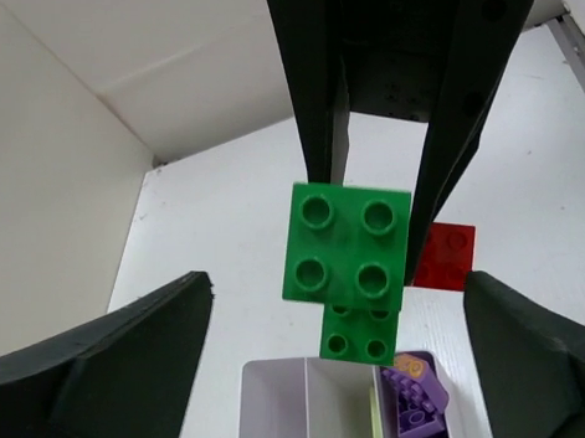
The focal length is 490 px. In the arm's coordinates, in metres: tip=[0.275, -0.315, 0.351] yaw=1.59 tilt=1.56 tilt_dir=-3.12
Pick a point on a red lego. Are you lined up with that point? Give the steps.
Red lego: pixel (446, 259)
Spot straight below the gripper: (395, 353)
Error right in the picture ~ 0.022 m
Error up in the picture ~ 0.049 m
Picture right, in the arm's axes = (cos(yaw), sin(yaw)) = (cos(1.59), sin(1.59)) = (-0.019, 1.000)
Picture up, in the arm's axes = (-sin(yaw), cos(yaw)) = (-1.000, -0.019)
Move = error right * picture right + error up * picture up = 0.022 * (-0.019, 1.000) + 0.049 * (-1.000, -0.019) = (-0.049, 0.021) m
Target = tip + move = (0.275, -0.315) + (-0.049, 0.021) = (0.226, -0.294) m
Distance to move = sqrt((-0.049)**2 + 0.021**2) = 0.053 m
Lined up (within 0.02 m)? 0.053 >= 0.02, so no
